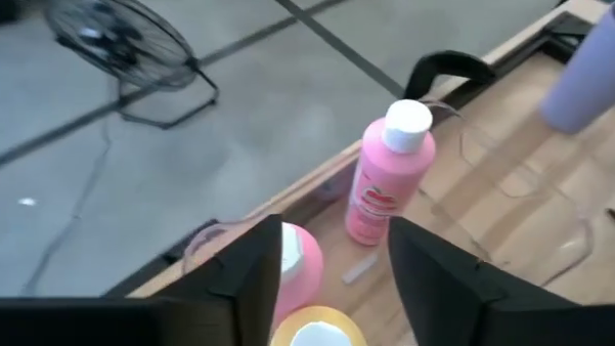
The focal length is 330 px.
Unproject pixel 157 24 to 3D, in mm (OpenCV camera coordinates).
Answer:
(-506, -500, 1111)

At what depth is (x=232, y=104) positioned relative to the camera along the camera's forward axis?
5.110ft

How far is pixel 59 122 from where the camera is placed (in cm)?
149.0

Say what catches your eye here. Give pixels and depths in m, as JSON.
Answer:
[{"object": "yellow bottle", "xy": [317, 339], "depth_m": 0.137}]

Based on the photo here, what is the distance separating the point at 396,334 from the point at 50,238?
4.485 ft

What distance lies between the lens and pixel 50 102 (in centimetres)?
155.2

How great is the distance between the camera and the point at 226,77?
166.1 centimetres

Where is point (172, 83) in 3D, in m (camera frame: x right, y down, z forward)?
(-0.567, -0.376, 1.390)

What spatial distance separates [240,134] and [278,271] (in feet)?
4.608

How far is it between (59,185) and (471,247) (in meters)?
1.519

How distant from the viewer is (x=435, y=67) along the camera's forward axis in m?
0.424

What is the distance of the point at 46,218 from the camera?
123.5cm

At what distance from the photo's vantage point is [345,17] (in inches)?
76.65

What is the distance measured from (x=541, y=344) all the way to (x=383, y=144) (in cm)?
17.9

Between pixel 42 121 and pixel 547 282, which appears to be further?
pixel 42 121

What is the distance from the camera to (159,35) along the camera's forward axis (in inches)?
46.77

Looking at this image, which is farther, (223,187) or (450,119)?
(223,187)
